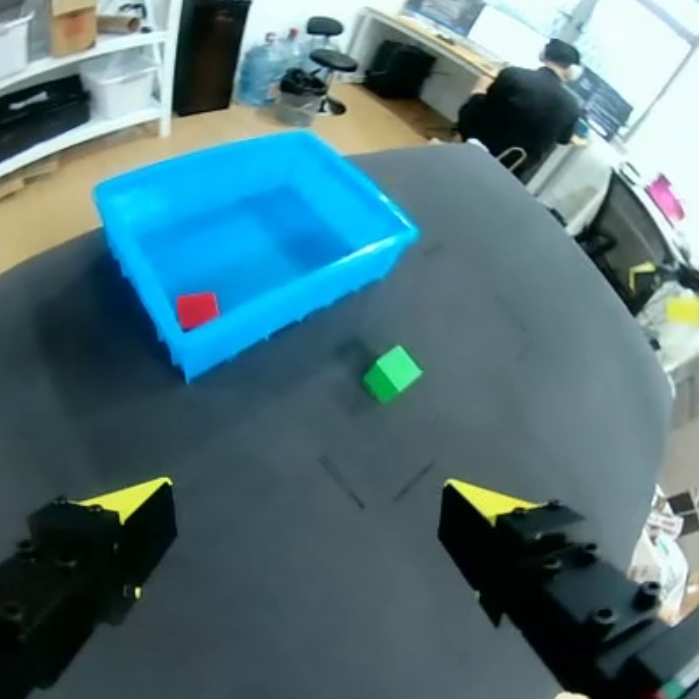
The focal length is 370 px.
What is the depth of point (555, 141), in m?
1.25
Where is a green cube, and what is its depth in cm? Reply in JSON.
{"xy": [390, 376], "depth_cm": 27.4}
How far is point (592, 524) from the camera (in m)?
0.29
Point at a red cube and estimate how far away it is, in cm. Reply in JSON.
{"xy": [197, 308], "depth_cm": 25.3}
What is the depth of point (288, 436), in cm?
26.3
